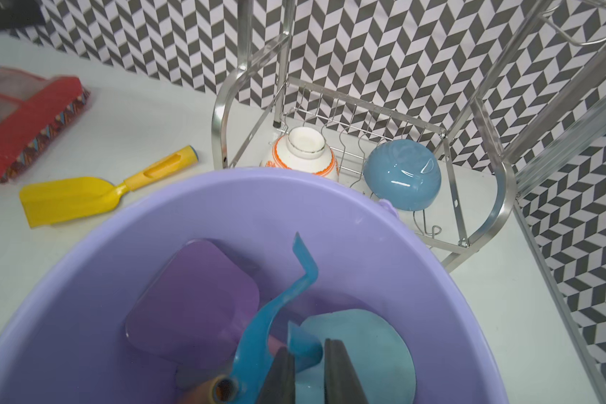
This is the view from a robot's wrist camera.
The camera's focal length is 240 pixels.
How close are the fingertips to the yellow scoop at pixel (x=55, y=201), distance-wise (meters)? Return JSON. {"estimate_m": 0.367}
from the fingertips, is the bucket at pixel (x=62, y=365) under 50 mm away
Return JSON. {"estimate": false}
